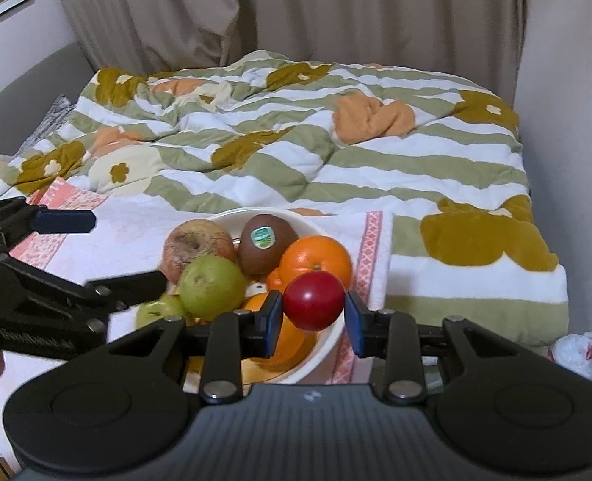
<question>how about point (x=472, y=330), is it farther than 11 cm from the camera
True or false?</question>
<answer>false</answer>
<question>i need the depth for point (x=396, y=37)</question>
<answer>around 102.6 cm</answer>
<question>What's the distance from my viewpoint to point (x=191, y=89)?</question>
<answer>around 102.4 cm</answer>
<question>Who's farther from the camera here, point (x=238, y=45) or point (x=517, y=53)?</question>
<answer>point (x=238, y=45)</answer>
